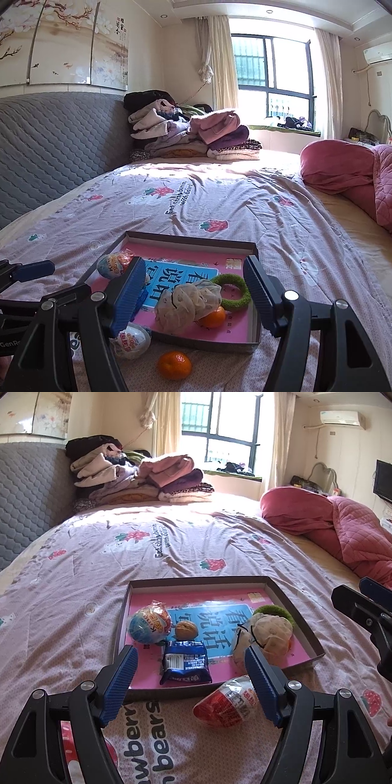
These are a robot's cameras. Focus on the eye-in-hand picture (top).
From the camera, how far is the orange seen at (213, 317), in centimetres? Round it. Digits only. 21
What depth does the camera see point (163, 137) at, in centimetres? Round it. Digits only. 132
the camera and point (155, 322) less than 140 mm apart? Nope.
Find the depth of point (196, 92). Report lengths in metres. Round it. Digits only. 2.52
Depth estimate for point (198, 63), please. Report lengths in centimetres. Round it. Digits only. 233
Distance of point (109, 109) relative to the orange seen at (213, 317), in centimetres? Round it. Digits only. 145
